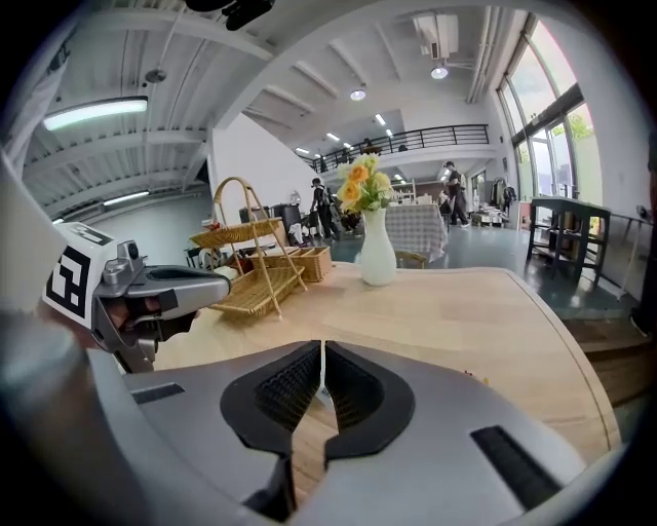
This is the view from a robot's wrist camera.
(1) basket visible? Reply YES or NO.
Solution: YES
